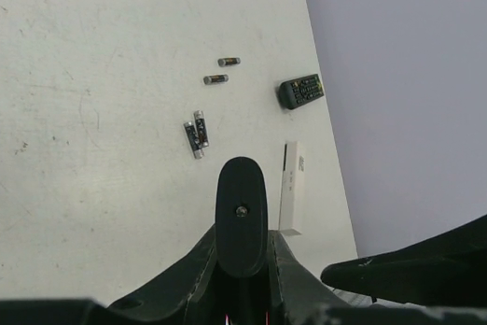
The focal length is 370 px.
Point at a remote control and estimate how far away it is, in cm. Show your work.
Pixel: (300, 91)
Edge pixels: (295, 79), (305, 104)
Apparent size = sqrt((305 - 295)**2 + (104 - 79)**2) = 27 px
Real size ~ 4.4 cm
Distance from the camera = focal length * real size / apparent size = 370 * 4.4 / 27 = 60.3 cm
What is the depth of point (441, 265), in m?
0.19
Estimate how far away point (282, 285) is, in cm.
8.6
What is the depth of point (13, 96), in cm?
27.0
